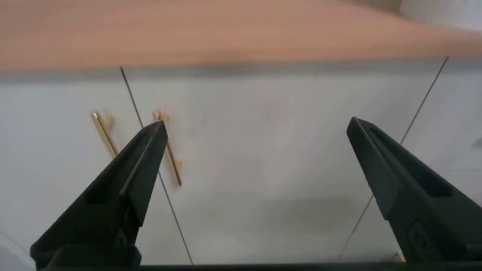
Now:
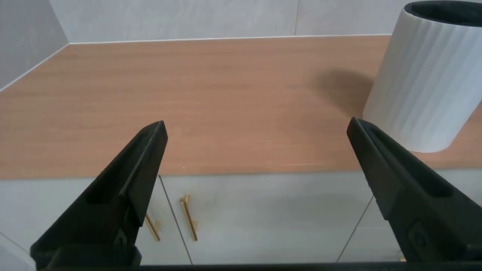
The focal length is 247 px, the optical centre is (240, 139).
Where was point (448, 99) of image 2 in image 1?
out of view
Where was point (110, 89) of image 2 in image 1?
out of view
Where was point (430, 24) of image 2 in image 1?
out of view
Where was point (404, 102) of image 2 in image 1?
out of view
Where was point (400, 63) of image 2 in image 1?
out of view
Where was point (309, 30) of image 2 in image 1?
out of view
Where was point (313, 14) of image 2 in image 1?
out of view
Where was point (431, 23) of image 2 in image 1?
out of view
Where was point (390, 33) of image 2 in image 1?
out of view
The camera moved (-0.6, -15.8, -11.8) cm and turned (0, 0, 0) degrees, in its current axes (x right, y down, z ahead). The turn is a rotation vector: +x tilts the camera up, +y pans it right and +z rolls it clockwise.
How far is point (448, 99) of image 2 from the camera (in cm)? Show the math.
Same point in image 1: out of view, so can't triangulate
Estimated depth ≈ 34.0 cm
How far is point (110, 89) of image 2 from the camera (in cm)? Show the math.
Same point in image 1: out of view, so can't triangulate
Estimated depth ≈ 57.9 cm
